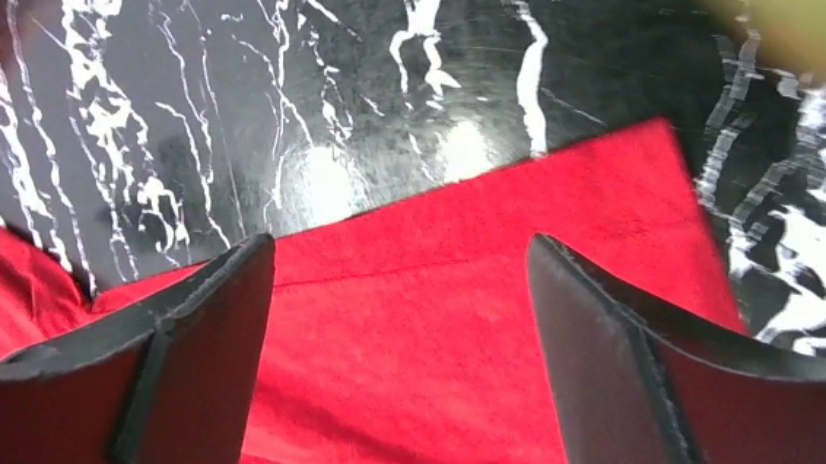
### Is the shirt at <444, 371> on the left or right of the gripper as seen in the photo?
right

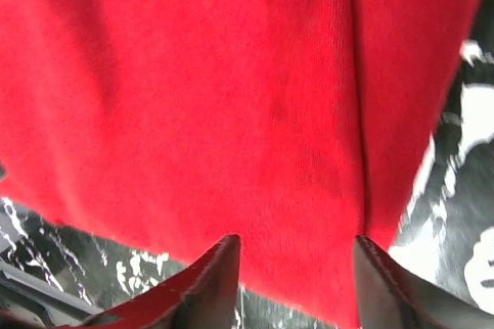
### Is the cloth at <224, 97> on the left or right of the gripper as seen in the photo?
left

